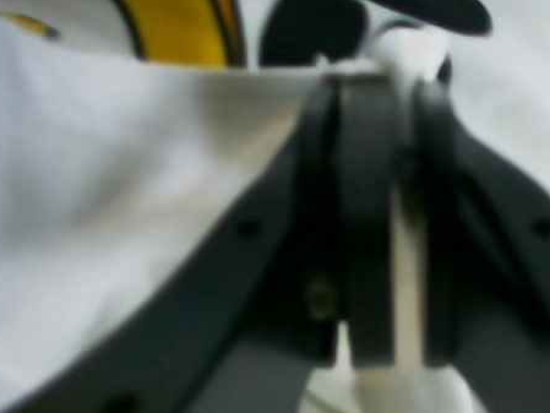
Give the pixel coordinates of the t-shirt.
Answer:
[15,213]

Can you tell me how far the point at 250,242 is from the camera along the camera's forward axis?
8.4 centimetres

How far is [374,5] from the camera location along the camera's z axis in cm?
21.8

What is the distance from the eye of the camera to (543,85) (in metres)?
0.220

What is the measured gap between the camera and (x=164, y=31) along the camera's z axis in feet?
0.705

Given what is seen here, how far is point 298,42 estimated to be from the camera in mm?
217

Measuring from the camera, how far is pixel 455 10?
0.716 ft
